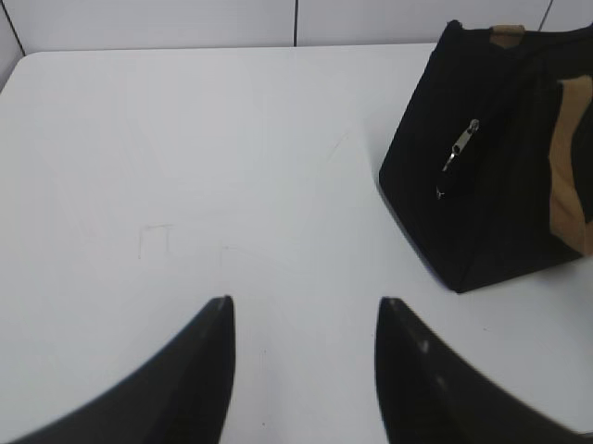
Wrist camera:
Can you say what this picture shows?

A black bag-like item with some brown on it lies on a white surface at the upper right, with two dark gripper fingers at the bottom edge.

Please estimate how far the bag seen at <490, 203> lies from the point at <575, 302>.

14.6 centimetres

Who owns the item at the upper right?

The photo doesn't show who owns it, so I can't tell.

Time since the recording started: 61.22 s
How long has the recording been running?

61.22 s

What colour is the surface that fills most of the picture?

White

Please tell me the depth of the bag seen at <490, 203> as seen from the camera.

34.2 centimetres

